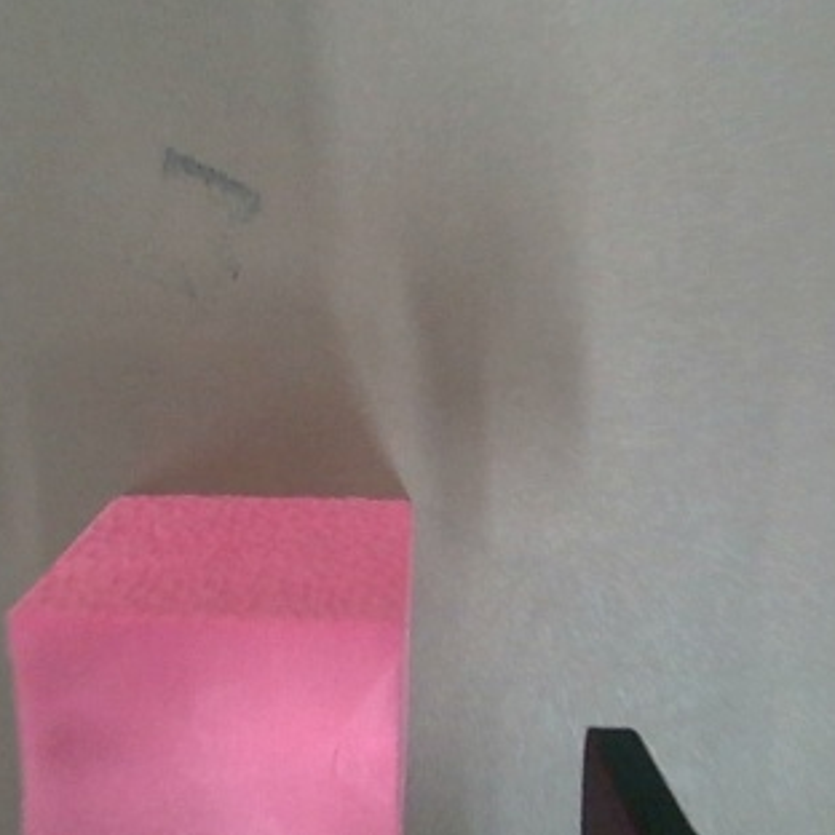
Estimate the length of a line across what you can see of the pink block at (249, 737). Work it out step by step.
Physical size ≈ 5.5 cm
Edge pixels: (22, 732), (399, 741)
Size in the image = √((399 - 22)² + (741 - 732)²) = 377 px
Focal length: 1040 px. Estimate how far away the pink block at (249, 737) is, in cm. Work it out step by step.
Distance = focal length × physical size / size in the image = 1040 × 5.5 / 377 = 15.2 cm
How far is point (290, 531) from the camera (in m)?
0.187
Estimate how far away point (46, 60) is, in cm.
19.2
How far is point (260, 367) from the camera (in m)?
0.201
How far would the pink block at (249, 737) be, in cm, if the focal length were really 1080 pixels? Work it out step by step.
Distance = focal length × physical size / size in the image = 1080 × 5.5 / 377 = 15.8 cm
